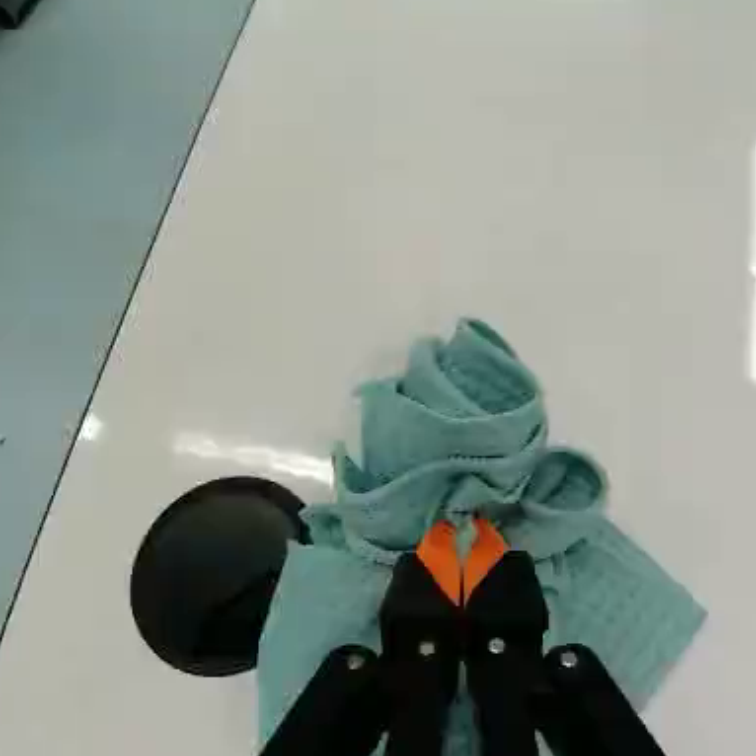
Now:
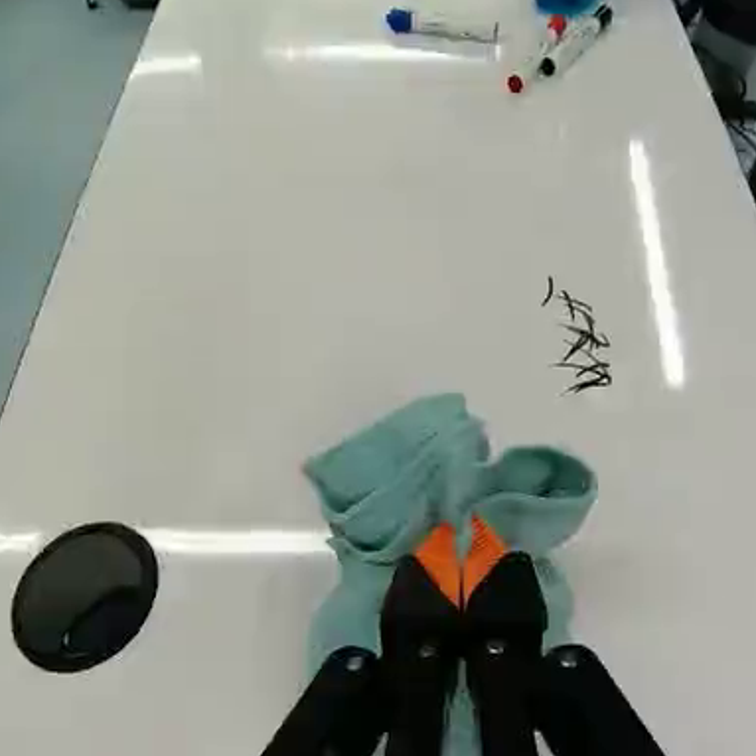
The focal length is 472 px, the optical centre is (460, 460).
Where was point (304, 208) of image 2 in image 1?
[534, 88]
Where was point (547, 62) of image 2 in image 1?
out of view
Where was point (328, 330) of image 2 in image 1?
[563, 264]
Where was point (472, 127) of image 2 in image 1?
out of view
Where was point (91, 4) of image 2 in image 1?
out of view
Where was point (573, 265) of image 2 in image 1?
out of view
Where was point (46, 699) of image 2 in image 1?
[171, 708]
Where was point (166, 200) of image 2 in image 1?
[350, 53]
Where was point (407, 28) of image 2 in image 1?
out of view
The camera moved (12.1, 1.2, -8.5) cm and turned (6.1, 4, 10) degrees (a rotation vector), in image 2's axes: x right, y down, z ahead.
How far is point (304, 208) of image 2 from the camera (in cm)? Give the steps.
Same point in image 1: (534, 88)
Lens distortion: small
Corrected for the turn = (534, 88) rotated by (-6.1, -4, -10) degrees = (440, 161)
Disparity in x = 440 - 304 = 136 px
Pixels from centre = 440 - 460 = -20 px
Depth = (focal length · move right - pixels from centre · move ahead) / disparity = (472 · 12.1 - (-20) · (-8.5)) / 136 = (5711.2 - 170) / 136 = 5541.2 / 136 = 40.7 cm
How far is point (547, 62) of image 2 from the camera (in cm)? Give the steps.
Same point in image 1: out of view, so can't triangulate
Estimated depth ≈ 46.4 cm
